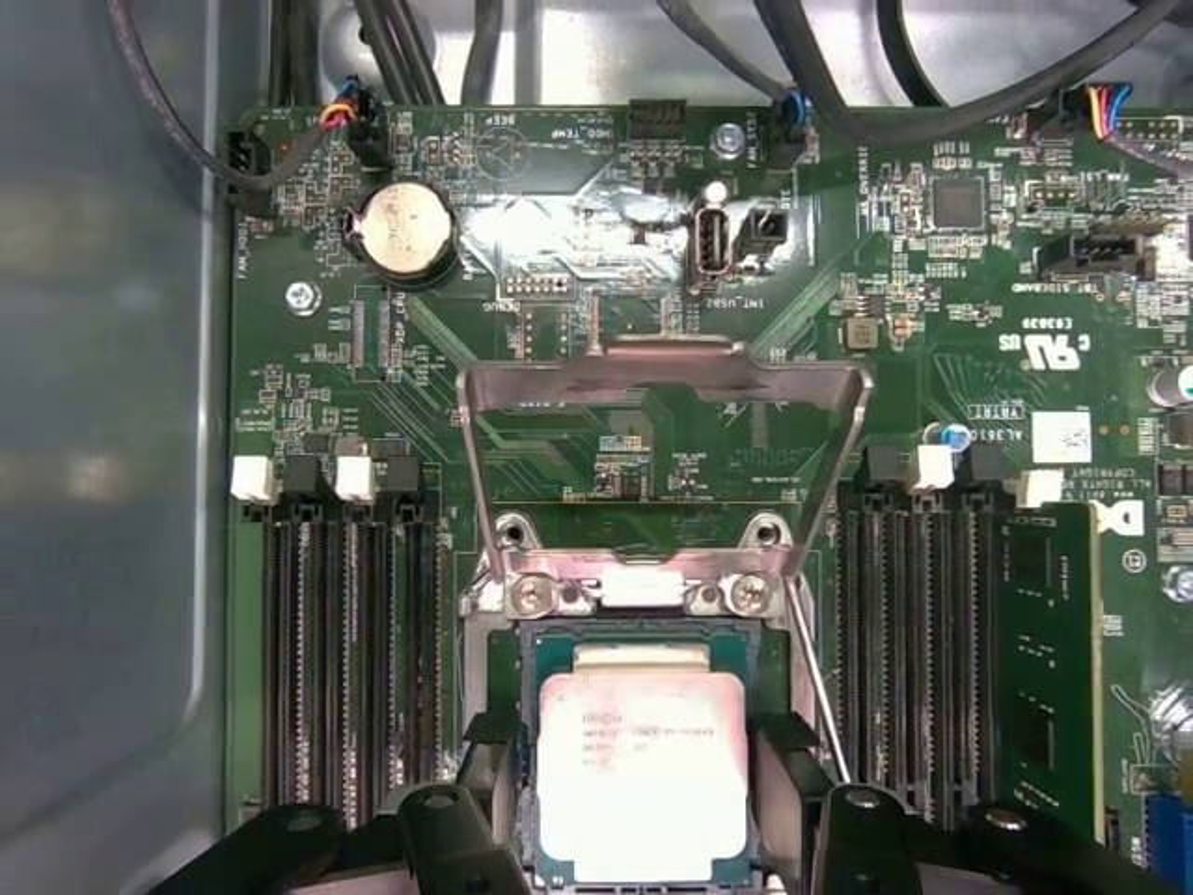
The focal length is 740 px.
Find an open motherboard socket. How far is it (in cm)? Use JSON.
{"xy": [500, 644], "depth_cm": 15.9}
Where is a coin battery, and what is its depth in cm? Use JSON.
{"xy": [405, 228], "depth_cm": 15.8}
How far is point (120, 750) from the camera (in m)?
0.129
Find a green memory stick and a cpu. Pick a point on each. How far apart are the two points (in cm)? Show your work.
Green memory stick: pixel (1048, 653), depth ≈ 14.0 cm
Cpu: pixel (644, 769), depth ≈ 14.8 cm
Difference in the image plane ≈ 8.1 cm
Depth difference = 14.8 - 14.0 = 0.8 cm
Distance = sqrt(difference in the image plane^2 + depth difference^2) = sqrt(8.1^2 + 0.8^2) = 8.1 cm
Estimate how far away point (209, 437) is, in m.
0.157
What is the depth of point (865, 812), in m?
0.101
